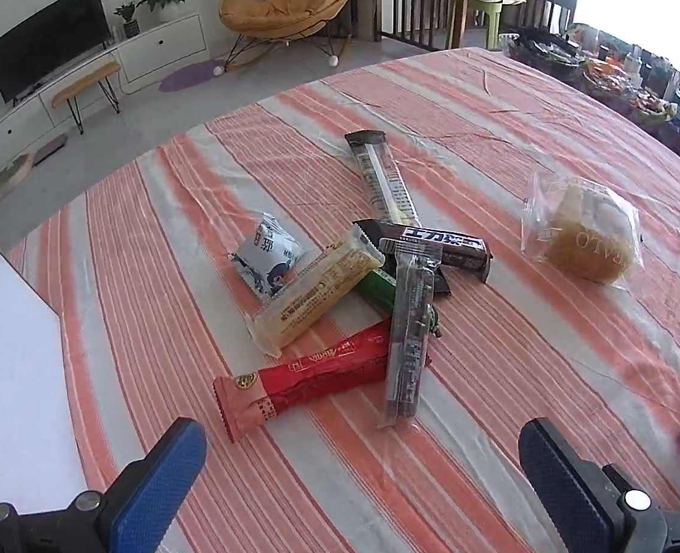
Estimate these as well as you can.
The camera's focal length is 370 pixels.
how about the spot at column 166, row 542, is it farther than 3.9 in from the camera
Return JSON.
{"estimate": true}
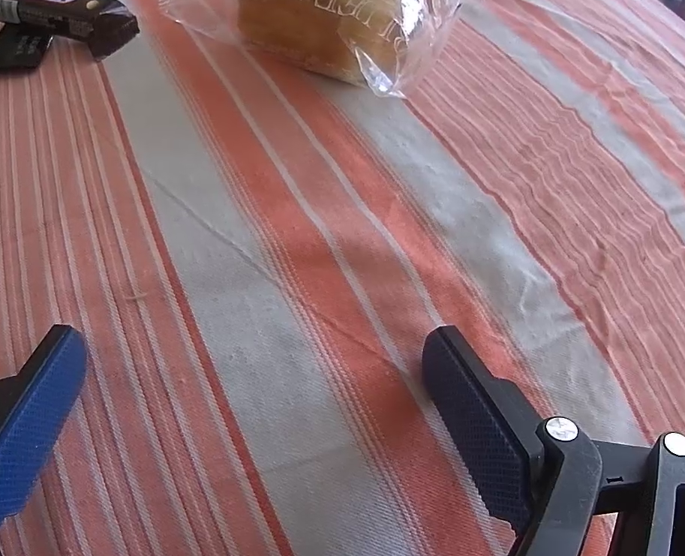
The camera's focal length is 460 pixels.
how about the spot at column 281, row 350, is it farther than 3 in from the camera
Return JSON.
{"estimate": true}
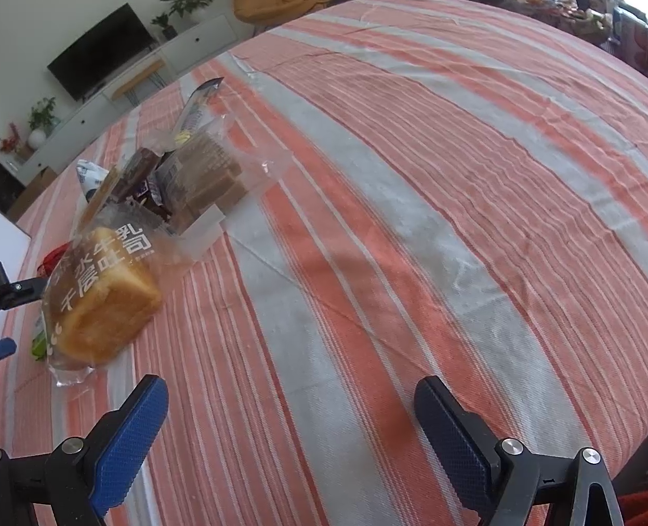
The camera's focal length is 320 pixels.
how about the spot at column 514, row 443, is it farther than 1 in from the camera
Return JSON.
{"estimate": true}
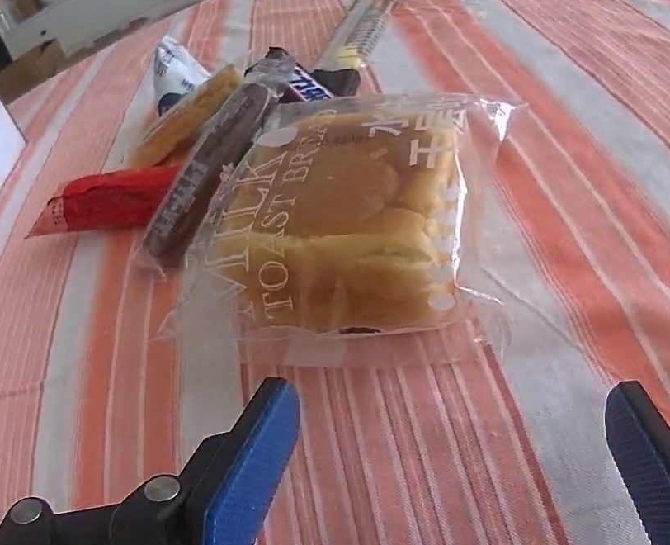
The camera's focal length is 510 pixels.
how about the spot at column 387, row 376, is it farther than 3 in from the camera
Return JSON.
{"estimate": true}
